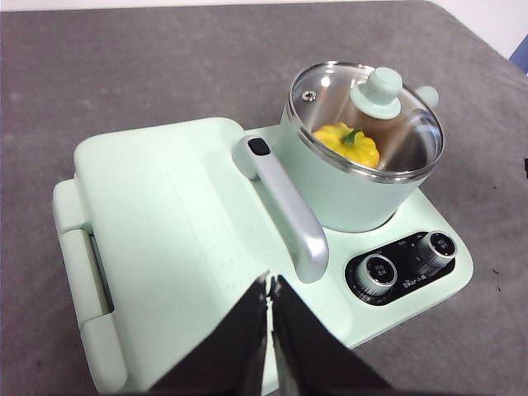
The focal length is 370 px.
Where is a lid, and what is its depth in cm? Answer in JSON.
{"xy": [369, 98], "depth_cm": 34.0}
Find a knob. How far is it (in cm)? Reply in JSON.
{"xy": [376, 274], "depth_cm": 33.9}
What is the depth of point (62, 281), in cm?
34.6
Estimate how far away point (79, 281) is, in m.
0.278
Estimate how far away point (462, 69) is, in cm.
77.9
